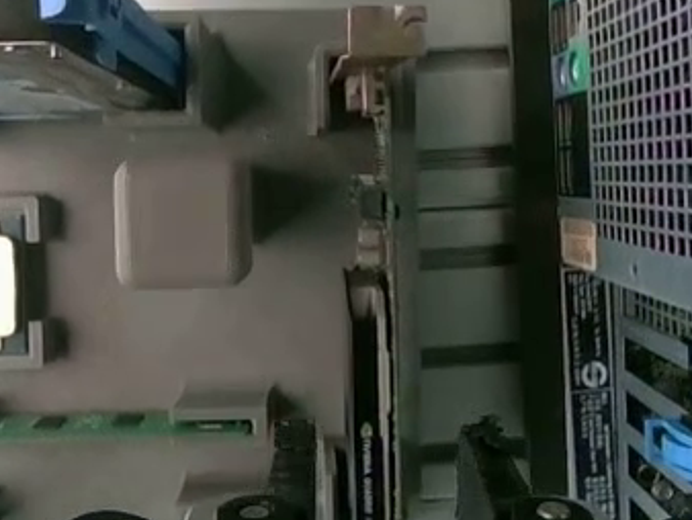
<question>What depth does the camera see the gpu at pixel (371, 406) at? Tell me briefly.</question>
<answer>Measured from the camera, the gpu at pixel (371, 406) is 0.25 metres away.</answer>
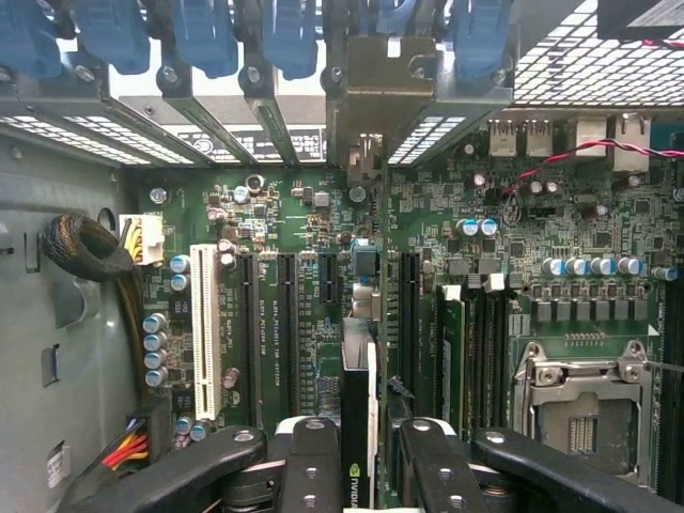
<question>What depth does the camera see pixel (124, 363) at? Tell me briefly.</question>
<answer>Measured from the camera, pixel (124, 363) is 0.21 metres away.</answer>
